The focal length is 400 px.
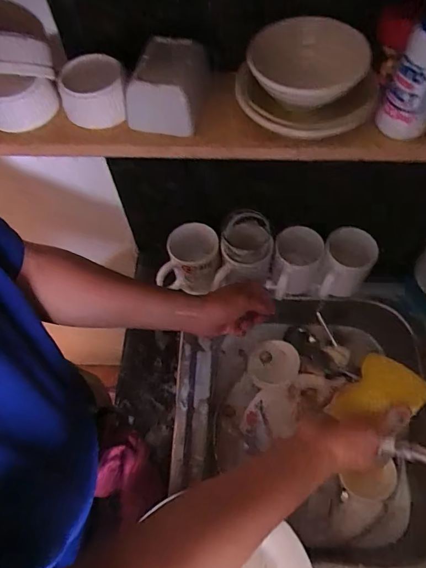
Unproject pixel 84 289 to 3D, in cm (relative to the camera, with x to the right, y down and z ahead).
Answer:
(-16.1, 0.7, 50.9)

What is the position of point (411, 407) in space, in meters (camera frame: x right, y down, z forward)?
(0.225, 0.139, 0.457)

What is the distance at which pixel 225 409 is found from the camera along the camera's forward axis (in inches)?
27.70

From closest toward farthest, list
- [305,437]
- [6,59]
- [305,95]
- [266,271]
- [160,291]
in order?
[305,95]
[6,59]
[305,437]
[160,291]
[266,271]

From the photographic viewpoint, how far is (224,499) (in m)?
0.383

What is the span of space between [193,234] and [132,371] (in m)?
0.237

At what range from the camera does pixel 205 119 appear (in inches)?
15.53

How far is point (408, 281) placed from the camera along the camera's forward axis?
68.7cm

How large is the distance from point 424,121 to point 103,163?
0.399m

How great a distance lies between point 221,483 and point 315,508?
30.1cm

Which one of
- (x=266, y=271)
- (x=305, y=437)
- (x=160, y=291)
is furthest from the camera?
(x=266, y=271)

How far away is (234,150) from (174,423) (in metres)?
0.404

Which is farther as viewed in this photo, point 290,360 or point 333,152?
point 290,360

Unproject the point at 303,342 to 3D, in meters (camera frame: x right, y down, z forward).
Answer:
(0.161, 0.103, 0.717)

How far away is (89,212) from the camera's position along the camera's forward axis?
26.22 inches

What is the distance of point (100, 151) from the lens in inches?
15.50

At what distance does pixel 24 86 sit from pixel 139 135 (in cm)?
11.1

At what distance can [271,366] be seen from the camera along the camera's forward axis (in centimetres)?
69.2

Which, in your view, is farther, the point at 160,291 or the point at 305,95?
the point at 160,291

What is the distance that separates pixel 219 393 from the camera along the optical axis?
731 mm

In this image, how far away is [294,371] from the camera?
68.4cm

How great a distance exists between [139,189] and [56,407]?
0.336 meters

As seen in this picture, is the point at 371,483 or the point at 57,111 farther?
the point at 371,483
